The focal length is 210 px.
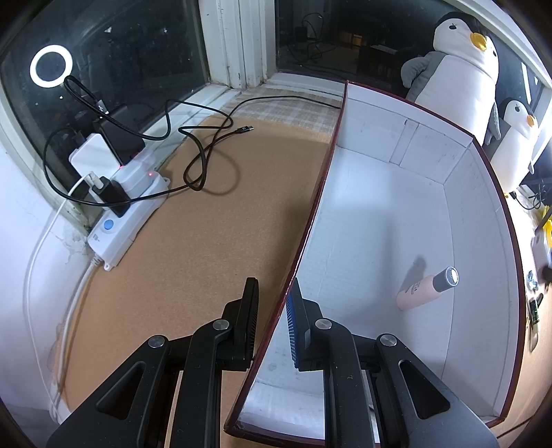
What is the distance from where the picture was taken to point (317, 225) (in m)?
0.212

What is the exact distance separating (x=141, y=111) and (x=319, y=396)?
430 millimetres

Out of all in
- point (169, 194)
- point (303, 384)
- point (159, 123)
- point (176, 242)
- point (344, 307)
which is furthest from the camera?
point (159, 123)

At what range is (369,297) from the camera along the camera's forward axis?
0.568 ft

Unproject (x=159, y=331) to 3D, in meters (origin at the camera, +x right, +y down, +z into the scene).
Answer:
(-0.105, 0.096, 0.161)

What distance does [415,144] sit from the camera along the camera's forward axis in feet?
0.716

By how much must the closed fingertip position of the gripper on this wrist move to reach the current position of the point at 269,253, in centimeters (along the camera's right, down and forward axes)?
(-0.3, -1.2, 7.1)

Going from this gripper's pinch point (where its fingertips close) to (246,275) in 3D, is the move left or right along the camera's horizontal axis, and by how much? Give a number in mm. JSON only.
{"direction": "left", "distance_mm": 24}

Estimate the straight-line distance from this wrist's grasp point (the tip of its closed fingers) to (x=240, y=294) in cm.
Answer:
6.2

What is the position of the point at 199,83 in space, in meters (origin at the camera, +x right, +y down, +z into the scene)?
(-0.150, -0.302, 0.345)

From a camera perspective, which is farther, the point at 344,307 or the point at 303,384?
the point at 344,307

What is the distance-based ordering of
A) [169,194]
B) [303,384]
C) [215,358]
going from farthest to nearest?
[169,194], [303,384], [215,358]

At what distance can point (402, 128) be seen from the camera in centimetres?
20.9

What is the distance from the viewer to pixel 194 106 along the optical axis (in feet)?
1.084

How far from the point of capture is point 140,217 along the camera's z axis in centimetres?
20.9

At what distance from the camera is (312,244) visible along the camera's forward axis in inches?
7.96

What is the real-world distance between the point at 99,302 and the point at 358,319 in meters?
0.271

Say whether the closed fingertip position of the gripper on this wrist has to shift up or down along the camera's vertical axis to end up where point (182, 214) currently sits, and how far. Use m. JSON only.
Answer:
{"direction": "up", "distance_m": 0.051}

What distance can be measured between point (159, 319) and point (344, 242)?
196 mm

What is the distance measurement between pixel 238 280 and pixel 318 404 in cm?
13.4

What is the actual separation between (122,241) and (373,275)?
0.265m

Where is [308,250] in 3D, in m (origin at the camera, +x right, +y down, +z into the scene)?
(0.035, 0.020, 0.199)

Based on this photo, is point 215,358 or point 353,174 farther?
point 353,174

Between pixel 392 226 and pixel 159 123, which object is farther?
pixel 159 123

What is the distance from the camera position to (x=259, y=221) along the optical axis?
0.219 metres

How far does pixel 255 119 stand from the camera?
0.321 meters

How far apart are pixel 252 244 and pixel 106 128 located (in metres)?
0.203
